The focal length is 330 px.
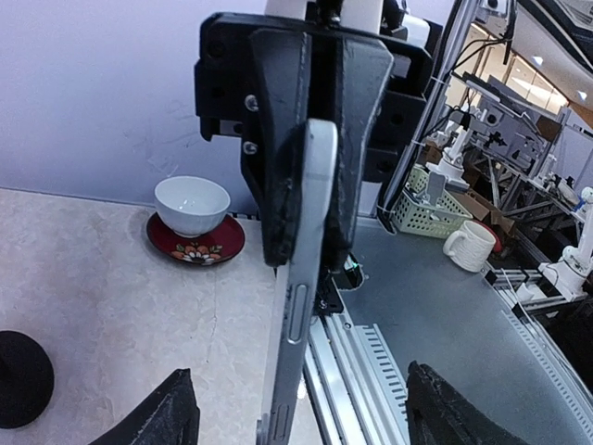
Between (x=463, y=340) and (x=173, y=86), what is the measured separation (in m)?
0.666

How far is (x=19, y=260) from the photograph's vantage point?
341 millimetres

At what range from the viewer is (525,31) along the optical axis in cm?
342.0

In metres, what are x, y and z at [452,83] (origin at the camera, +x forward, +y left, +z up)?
(0.610, -0.335, 0.300)

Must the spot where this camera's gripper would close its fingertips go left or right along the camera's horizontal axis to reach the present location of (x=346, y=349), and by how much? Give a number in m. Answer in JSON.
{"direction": "right", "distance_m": 0.064}

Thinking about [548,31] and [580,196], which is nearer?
[580,196]

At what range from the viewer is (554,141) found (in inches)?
100.51

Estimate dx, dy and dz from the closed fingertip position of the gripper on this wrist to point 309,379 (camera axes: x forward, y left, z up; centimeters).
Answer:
(26.3, -1.4, -13.4)

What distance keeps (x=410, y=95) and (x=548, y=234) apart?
3.654 m

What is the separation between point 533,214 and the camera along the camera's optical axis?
289.3cm

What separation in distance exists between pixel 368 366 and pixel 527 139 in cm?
379.3

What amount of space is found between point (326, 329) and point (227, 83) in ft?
1.240

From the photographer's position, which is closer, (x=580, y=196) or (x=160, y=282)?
(x=160, y=282)

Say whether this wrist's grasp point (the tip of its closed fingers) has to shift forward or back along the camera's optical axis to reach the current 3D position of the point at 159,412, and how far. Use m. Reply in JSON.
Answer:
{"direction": "back", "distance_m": 0.028}

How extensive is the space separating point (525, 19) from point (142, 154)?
544.9 centimetres

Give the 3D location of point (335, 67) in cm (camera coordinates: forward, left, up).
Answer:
(9.9, -1.3, 5.1)

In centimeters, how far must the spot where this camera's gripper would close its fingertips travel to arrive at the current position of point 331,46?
11.6

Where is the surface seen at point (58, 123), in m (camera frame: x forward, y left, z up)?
(0.488, 0.453, 0.189)

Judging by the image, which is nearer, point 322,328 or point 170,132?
point 322,328

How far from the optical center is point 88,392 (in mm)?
251

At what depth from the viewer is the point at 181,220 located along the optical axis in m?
0.447

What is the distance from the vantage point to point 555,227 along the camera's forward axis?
9.356 ft

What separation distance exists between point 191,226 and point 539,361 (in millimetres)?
676

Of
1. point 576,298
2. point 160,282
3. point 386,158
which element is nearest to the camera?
point 386,158

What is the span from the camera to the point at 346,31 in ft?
0.375

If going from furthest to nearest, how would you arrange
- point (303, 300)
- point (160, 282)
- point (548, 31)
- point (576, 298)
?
1. point (548, 31)
2. point (576, 298)
3. point (160, 282)
4. point (303, 300)

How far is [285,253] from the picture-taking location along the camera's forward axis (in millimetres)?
80
